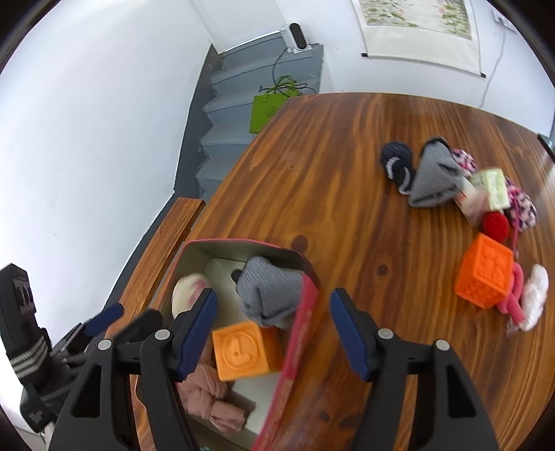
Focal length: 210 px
Prompt: What's the depth of point x=247, y=72 in this frame, in centimeters? Roughly is fine.
Response: 120 cm

Prompt: Along the viewing direction, how far away is point x=291, y=159, in centimeters? Roughly is fine.
Response: 38 cm

Prompt: For this image, is point x=283, y=179 less than 80 cm away from the camera? (Y/N)
Response: Y

Prompt: Depth of point x=240, y=309 from the viewer, in centimeters? Roughly is fine.
Response: 26 cm

Prompt: Let me know whether point x=438, y=259 is farther from the camera than 13 cm. (Y/N)
Response: Y

Prompt: What's the distance to point x=299, y=167 from the camera position, in centimeters? Roughly is fine.
Response: 36 cm

Prompt: If I'm looking through this camera, how far away is point x=115, y=196, in centimeters? Roughly is fine.
Response: 113 cm

